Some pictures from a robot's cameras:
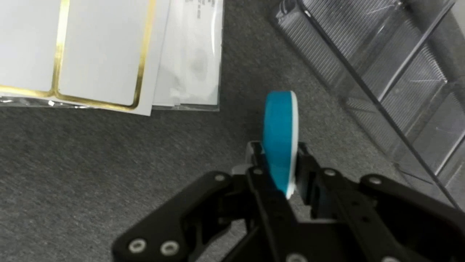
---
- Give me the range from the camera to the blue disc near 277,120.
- 16.2 cm or so.
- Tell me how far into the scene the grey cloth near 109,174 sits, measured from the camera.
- The camera is 20.0 cm from the grey cloth near 109,174.
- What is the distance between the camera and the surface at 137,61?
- I'd estimate 19.0 cm.
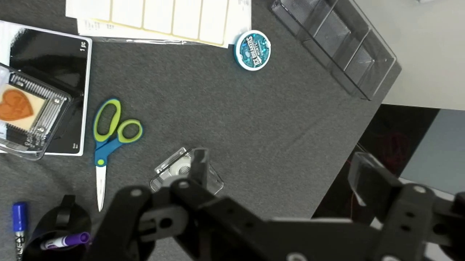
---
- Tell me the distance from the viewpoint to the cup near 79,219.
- Approximately 43.3 cm.
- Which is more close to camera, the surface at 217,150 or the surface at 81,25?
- The surface at 81,25 is closer to the camera.
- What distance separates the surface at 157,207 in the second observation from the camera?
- Maybe 10.9 cm.
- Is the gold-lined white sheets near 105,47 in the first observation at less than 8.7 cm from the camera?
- Nope
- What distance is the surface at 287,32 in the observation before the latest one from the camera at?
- Roughly 22.8 cm.
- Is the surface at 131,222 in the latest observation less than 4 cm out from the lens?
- Nope
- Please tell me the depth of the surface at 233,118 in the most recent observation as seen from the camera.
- Maybe 56.9 cm.
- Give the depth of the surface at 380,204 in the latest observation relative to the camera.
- Its depth is about 13.0 cm.
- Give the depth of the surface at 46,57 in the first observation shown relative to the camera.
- It's 17.0 cm away.
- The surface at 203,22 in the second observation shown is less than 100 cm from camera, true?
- Yep
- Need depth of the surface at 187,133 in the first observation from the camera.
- 21.5 cm from the camera.
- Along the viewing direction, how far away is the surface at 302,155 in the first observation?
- Around 15.1 cm.
